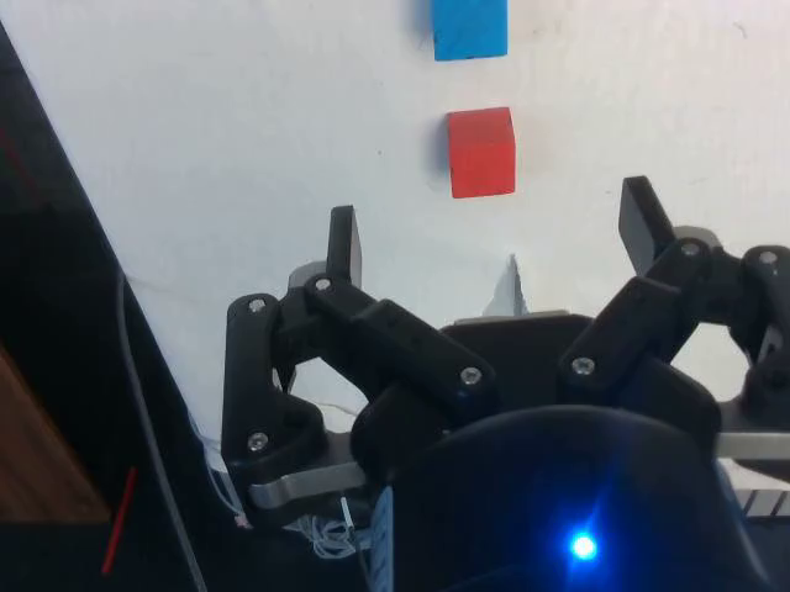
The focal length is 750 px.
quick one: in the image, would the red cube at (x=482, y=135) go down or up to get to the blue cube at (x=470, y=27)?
Up

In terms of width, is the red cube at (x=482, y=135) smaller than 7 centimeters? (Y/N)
Y

